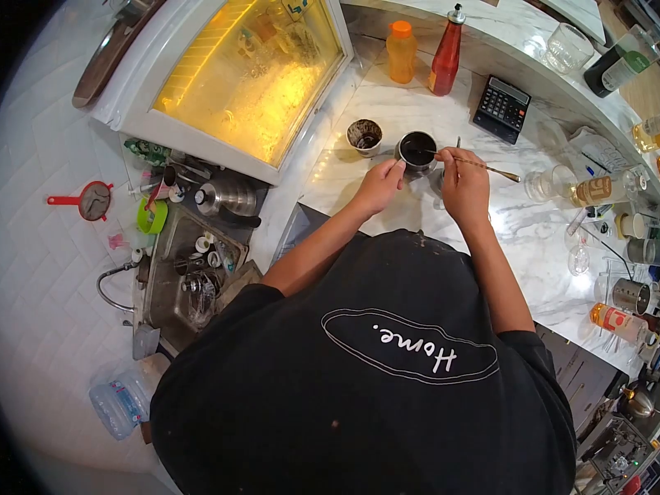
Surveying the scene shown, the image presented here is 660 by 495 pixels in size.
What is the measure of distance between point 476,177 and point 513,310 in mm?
211

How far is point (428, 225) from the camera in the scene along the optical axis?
57.1 cm

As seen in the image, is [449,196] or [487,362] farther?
[449,196]

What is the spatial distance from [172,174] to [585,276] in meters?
1.242

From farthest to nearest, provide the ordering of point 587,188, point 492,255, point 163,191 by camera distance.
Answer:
point 163,191, point 587,188, point 492,255

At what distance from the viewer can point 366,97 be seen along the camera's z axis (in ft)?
1.934

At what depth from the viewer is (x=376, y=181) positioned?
0.436 metres

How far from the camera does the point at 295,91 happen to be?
1.579 feet

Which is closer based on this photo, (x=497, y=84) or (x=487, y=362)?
(x=487, y=362)

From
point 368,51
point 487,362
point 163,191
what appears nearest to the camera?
point 487,362

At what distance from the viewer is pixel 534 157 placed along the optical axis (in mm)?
481

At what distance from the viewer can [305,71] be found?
1.530 feet

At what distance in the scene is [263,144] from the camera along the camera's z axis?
1.675 feet

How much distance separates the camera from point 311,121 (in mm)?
595

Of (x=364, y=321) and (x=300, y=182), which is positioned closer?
(x=364, y=321)

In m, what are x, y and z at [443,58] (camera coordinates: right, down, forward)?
(0.228, -0.416, 0.395)

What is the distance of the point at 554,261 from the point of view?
0.471 metres

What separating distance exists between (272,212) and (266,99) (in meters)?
0.300

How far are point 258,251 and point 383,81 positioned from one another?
0.576 m

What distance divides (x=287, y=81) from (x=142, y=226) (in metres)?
0.698

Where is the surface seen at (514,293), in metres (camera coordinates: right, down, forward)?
(0.285, 0.070, 0.315)

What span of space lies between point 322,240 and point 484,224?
265 mm

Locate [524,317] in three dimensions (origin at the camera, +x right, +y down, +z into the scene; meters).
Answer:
(0.301, 0.108, 0.300)
